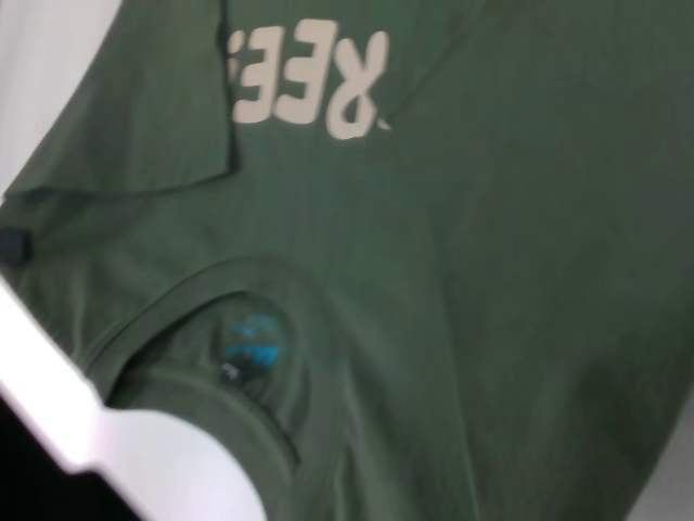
Looking at this photo, what's the depth of the spot at pixel column 510, row 283? Answer: 24.6 centimetres
Estimate the camera's range to the spot at pixel column 524, row 256. Answer: 24.3 centimetres
camera to the spot at pixel column 638, row 16 distance pls Answer: 22.1 centimetres
In this image, which is closer: the spot at pixel column 462, row 289 or the spot at pixel column 2, row 64? Answer: The spot at pixel column 462, row 289
At what distance from the camera does the spot at pixel column 567, row 141 appear? Answer: 23.5 centimetres
How far apart, point to point, are the spot at pixel column 510, row 283 and the spot at pixel column 2, row 64? Answer: 70.4 centimetres
what is distance between the spot at pixel column 462, row 289 and the spot at pixel column 498, row 265 Answer: 1.8 centimetres
how far is it the spot at pixel column 524, row 256 to the spot at pixel column 638, row 16 Answer: 8.9 centimetres
